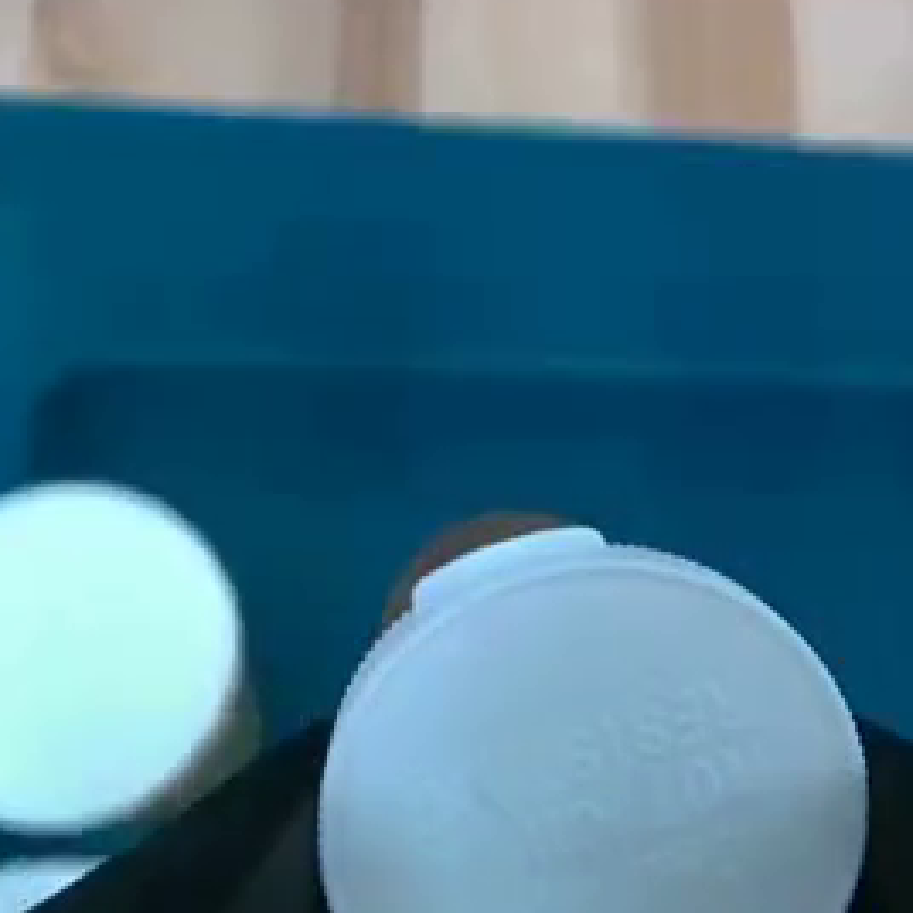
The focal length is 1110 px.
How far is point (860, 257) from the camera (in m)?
0.205
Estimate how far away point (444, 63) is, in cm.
25.5
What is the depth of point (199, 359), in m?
0.228
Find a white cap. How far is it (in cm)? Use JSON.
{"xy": [594, 785], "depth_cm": 8.7}
